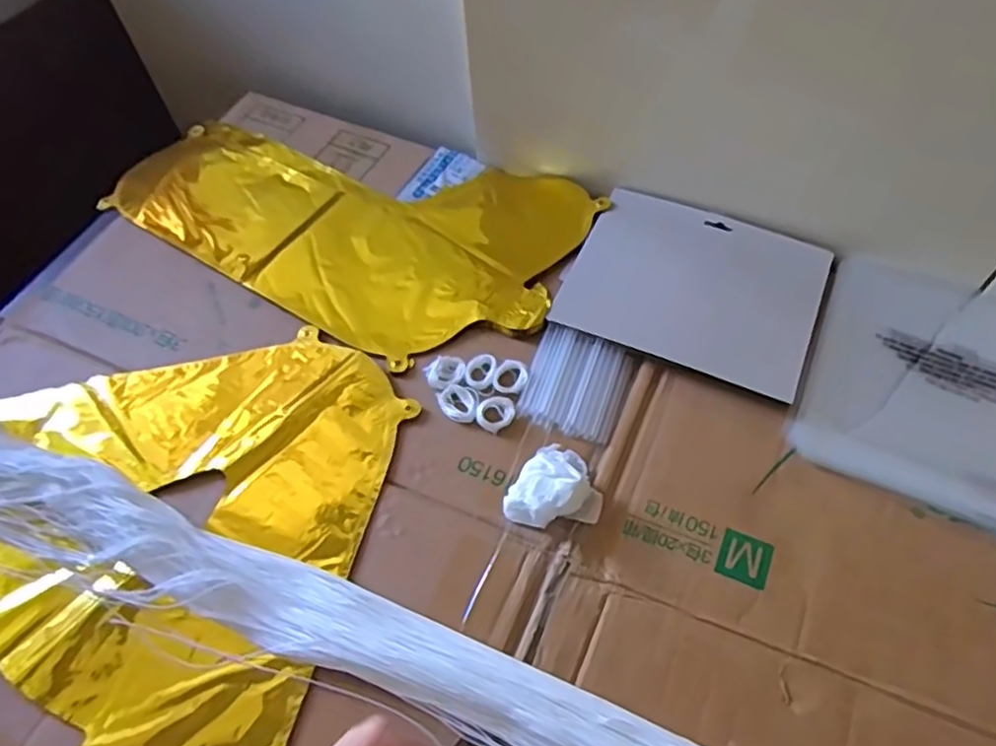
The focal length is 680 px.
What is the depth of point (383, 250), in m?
0.578
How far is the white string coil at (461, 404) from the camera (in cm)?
49.2
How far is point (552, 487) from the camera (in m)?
0.437
